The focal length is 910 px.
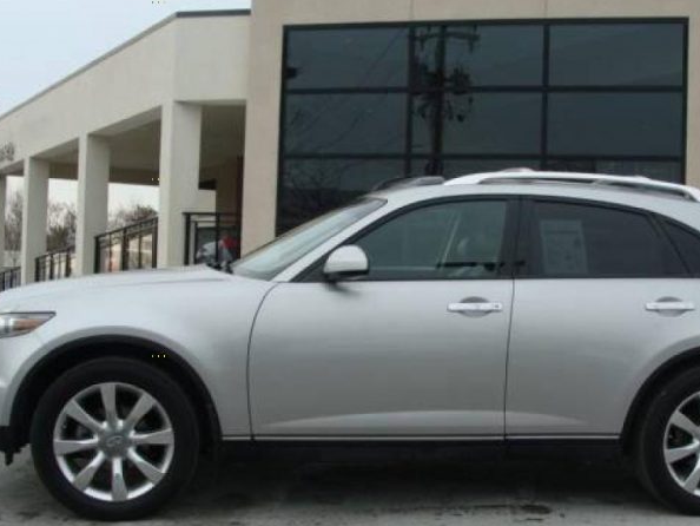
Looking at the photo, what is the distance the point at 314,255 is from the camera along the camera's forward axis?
4.67 m

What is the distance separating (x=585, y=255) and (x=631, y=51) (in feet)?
31.1

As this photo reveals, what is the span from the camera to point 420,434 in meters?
4.53

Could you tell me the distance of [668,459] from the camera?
4597 millimetres

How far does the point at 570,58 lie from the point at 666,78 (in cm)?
141

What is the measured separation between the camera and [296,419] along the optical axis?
4.52 metres

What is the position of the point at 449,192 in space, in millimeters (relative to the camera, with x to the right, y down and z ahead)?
(535, -376, 4866)

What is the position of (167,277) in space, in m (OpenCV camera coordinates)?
(-0.96, 0.08, 4.81)

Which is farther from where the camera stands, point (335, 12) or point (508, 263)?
point (335, 12)

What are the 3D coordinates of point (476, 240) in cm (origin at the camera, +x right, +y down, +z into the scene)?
(67, -12, 478)

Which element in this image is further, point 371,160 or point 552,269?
point 371,160

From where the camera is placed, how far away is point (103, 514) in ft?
14.9

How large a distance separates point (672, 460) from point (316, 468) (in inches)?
88.1

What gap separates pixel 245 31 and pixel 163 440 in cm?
1146

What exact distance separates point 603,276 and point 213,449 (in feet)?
7.25

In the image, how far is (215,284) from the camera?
183 inches

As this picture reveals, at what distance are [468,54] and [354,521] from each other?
33.5ft

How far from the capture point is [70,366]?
4633 millimetres

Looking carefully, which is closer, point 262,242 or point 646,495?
point 646,495

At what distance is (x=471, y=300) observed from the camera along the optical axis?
15.0 feet

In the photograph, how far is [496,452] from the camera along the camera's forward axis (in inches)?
181
